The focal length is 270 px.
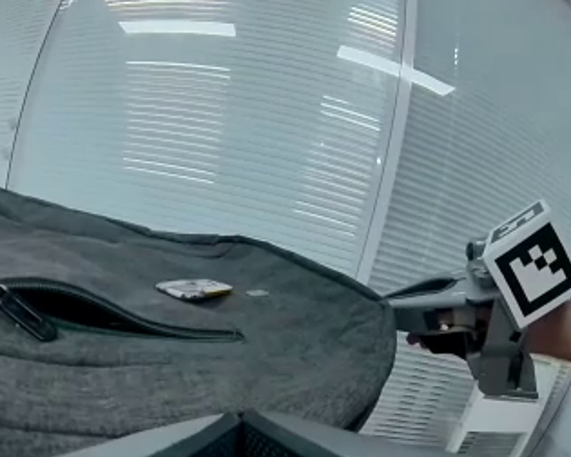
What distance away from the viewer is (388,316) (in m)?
0.222

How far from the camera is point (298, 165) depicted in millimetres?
703

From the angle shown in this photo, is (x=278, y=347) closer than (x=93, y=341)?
No

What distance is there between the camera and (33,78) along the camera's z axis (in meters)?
0.633

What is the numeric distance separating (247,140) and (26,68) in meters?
0.801

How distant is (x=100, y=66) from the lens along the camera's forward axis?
0.659m

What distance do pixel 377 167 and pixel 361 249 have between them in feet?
0.710

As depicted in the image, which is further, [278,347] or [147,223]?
[147,223]

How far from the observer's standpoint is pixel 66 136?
64.6cm

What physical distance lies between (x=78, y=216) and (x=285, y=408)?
302 mm

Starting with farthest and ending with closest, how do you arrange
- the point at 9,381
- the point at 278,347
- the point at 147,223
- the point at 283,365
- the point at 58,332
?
1. the point at 147,223
2. the point at 278,347
3. the point at 283,365
4. the point at 58,332
5. the point at 9,381

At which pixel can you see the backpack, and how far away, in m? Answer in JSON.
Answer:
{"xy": [22, 349], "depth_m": 0.072}

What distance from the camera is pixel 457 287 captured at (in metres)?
0.228

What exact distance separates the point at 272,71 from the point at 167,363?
76.1 centimetres

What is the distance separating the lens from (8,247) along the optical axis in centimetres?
14.6

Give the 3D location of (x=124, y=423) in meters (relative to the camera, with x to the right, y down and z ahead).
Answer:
(-0.055, 0.067, 0.069)

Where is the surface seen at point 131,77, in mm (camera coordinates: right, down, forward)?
(-409, -444, 668)

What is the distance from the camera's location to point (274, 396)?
0.117 meters
